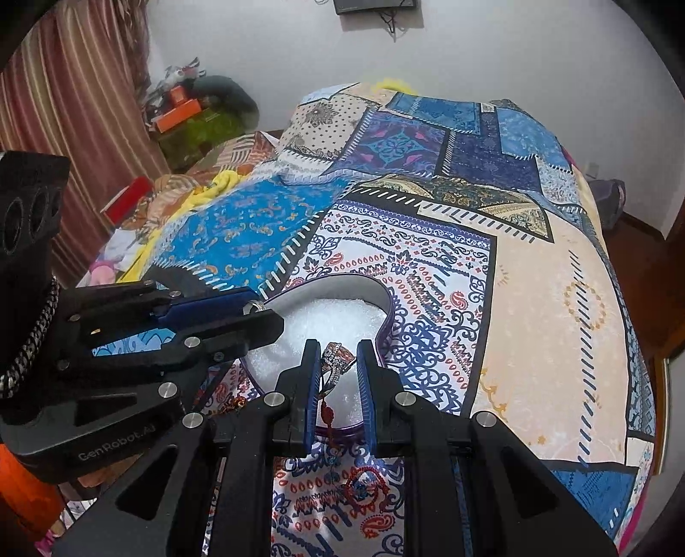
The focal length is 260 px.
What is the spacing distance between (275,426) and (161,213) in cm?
94.1

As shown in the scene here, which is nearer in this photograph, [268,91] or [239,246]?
[239,246]

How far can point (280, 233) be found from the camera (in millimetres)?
284

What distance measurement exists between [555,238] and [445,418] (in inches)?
10.88

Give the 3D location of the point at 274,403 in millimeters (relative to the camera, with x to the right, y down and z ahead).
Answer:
(-18, 37, 75)

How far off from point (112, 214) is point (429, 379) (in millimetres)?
1341

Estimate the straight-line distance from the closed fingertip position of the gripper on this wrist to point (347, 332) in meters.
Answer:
0.031

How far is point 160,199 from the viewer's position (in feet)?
2.626

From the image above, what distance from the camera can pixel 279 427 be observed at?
0.068m

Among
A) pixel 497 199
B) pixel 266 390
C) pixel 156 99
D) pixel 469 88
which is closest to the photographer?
pixel 266 390

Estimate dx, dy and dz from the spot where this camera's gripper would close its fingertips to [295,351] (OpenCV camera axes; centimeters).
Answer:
(-2.4, 0.4, 2.5)

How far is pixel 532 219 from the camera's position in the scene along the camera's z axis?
0.235 metres

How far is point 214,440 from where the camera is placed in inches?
2.44

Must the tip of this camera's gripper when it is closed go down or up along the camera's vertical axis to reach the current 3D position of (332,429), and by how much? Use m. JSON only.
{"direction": "down", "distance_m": 0.033}

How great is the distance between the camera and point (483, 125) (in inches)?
19.57

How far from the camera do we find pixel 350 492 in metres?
0.108

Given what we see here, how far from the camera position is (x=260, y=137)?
0.937m

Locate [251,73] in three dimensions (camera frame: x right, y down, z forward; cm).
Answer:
(-51.9, -133.2, 122.6)

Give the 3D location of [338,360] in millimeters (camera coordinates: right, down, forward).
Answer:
(2, 39, 130)

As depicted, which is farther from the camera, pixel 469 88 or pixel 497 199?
pixel 469 88

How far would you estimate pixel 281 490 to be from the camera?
114 millimetres

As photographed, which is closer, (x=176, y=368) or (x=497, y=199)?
(x=176, y=368)

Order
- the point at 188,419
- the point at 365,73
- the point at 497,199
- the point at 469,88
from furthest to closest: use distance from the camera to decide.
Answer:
1. the point at 365,73
2. the point at 469,88
3. the point at 497,199
4. the point at 188,419

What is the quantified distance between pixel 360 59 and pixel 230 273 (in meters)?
1.402

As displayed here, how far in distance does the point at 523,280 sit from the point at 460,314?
0.250 ft

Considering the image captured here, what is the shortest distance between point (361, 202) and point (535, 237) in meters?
0.196

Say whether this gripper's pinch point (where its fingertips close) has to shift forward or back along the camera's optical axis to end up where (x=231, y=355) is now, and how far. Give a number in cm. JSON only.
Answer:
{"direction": "back", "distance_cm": 2.3}
